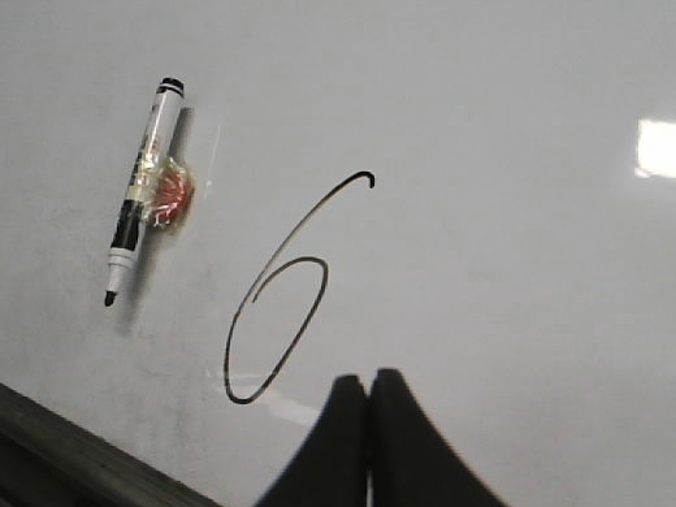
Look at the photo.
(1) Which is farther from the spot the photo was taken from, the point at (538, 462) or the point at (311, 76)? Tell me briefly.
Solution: The point at (311, 76) is further.
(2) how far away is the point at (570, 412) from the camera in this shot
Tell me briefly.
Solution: Looks like 24.2 cm.
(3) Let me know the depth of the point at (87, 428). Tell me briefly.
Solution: It's about 35.8 cm away.
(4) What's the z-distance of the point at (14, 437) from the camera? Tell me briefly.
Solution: The point at (14, 437) sits about 38.0 cm away.
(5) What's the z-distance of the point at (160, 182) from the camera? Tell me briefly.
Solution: It's 37.7 cm away.
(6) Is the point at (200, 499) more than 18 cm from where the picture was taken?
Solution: yes
